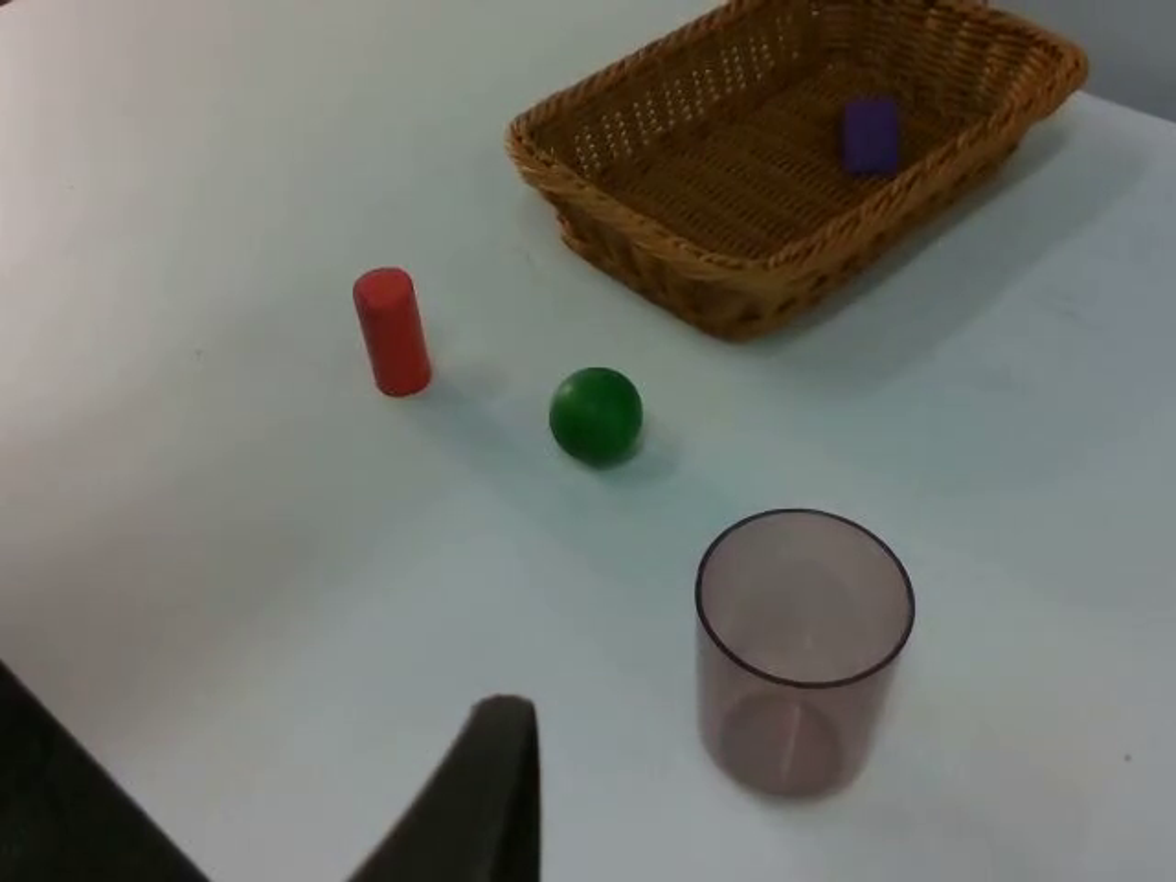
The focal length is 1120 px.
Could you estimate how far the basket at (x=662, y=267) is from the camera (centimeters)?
The depth is 56.5 centimeters.
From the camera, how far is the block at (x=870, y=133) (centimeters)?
That's 65.9 centimeters.
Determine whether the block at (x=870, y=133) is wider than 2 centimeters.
Yep.
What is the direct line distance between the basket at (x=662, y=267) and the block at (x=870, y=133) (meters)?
0.185 meters
